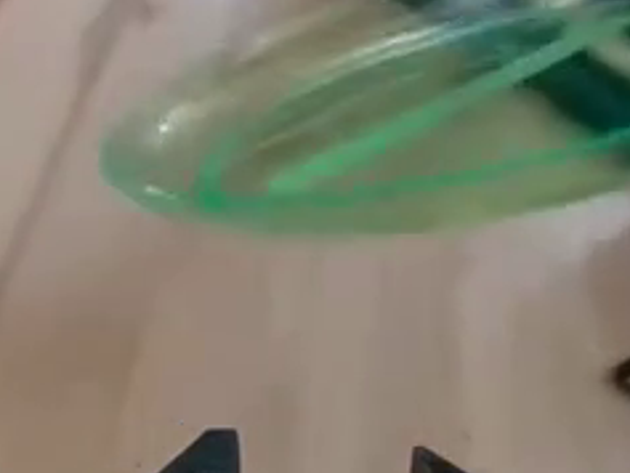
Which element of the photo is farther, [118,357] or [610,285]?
[610,285]

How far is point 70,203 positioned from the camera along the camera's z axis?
11.77 inches

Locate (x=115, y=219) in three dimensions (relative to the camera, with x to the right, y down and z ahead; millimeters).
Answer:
(-72, -6, 307)

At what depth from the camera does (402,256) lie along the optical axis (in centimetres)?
39.5

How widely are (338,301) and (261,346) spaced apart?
51mm

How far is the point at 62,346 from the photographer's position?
26.2 cm

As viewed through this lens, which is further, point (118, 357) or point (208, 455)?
point (118, 357)

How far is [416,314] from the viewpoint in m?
0.375

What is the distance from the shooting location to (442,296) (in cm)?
39.5

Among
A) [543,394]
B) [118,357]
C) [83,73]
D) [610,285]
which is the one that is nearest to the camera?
[118,357]

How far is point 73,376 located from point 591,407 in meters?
0.256

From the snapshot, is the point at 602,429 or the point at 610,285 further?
the point at 610,285

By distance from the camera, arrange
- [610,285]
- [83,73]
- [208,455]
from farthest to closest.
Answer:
[610,285], [83,73], [208,455]

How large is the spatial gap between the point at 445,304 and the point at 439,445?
7.6cm

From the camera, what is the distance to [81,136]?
322 mm

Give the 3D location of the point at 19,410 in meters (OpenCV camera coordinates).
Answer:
(-0.086, 0.050, 0.241)

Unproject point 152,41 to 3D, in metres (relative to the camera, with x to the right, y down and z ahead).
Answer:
(-0.072, -0.085, 0.383)

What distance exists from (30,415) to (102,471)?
27mm

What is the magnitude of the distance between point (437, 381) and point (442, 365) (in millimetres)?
10

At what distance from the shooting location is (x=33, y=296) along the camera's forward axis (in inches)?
10.51

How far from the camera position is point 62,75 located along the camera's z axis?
335mm

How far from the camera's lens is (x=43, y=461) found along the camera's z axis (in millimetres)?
235

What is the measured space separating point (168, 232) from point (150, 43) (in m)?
0.104
